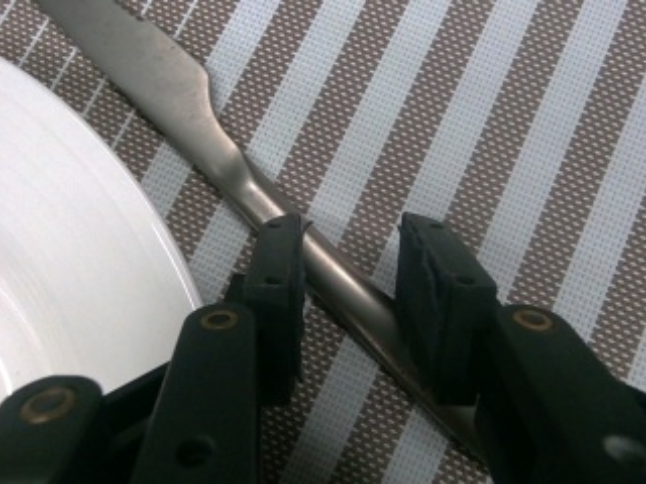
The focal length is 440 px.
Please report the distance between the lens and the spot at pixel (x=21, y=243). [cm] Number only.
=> 8.9
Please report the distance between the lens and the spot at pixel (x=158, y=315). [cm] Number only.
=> 8.0
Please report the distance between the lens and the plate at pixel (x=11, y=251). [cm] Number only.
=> 9.1
